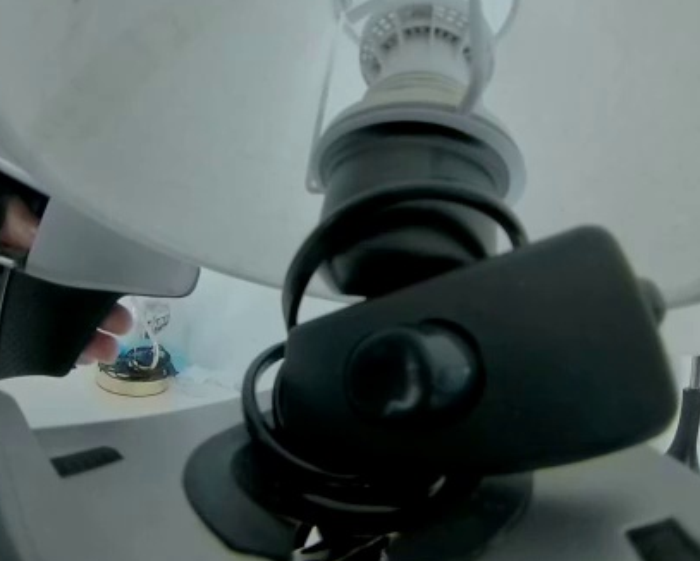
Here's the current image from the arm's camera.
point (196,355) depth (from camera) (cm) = 60.9
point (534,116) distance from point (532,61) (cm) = 17.7
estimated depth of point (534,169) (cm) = 37.4
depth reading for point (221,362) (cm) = 58.0
